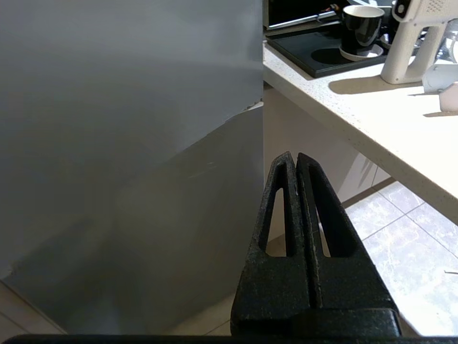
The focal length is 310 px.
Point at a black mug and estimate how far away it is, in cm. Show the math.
Pixel: (361, 16)
Edges: (342, 29), (380, 30)
Apparent size = sqrt((380 - 342)^2 + (30 - 29)^2) = 38 px
True size: about 8.3 cm
Depth = focal length * true size / apparent size = 310 * 8.3 / 38 = 67.7 cm
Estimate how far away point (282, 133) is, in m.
0.93
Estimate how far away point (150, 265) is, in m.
0.83
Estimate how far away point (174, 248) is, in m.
0.84
